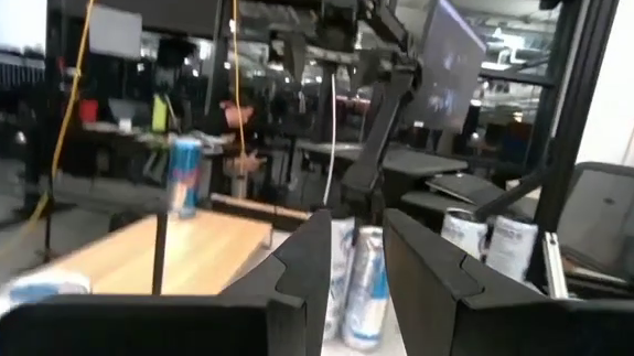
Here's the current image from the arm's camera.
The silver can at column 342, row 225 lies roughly 290 mm from the fingertips.
